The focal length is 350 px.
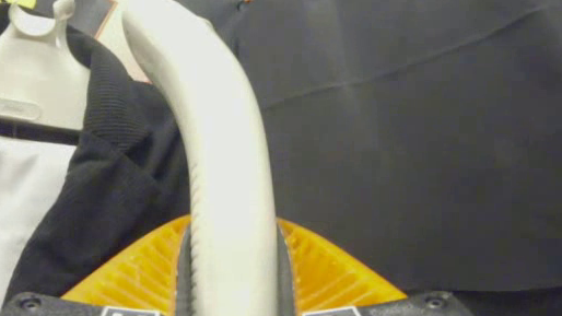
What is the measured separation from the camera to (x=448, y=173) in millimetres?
401

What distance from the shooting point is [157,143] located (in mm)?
260

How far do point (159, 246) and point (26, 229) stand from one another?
148 millimetres

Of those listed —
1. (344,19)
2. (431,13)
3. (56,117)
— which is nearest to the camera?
(56,117)

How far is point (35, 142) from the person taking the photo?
0.208m

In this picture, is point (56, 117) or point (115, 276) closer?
point (115, 276)

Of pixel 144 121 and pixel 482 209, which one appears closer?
pixel 144 121

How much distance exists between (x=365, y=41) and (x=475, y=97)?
209 millimetres

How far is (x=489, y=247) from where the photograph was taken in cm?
35.3

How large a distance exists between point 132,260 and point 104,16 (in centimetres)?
74.8

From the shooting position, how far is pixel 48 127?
22.2cm

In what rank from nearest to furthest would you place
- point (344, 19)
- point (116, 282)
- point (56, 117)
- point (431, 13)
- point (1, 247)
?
point (116, 282)
point (1, 247)
point (56, 117)
point (431, 13)
point (344, 19)

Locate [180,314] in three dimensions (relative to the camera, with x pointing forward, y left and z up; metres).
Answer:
(0.084, 0.024, -0.050)

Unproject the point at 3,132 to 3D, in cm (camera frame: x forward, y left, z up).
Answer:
(20.5, 20.5, 0.8)

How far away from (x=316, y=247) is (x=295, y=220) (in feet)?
1.552

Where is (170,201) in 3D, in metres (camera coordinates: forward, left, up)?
(0.257, 0.082, -0.041)

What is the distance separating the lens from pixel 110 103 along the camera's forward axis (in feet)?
0.783

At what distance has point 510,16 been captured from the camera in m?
0.321

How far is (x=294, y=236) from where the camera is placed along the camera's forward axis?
13.3 cm

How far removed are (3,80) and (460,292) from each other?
1.784ft

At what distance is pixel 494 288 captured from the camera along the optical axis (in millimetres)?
338

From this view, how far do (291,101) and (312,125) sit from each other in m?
0.080
